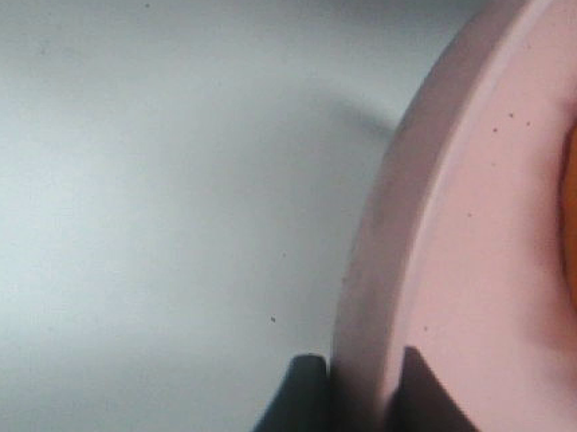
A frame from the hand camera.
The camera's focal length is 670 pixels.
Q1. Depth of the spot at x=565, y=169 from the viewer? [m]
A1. About 0.147m.

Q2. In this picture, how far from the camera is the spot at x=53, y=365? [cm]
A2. The depth is 22.2cm.

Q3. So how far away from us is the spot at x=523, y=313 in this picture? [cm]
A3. Maybe 14.0cm.

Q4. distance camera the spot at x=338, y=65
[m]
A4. The spot at x=338, y=65 sits about 0.283m away.

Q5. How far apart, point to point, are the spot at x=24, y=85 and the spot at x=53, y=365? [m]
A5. Just about 0.088m.

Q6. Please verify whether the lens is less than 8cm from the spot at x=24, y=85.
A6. No

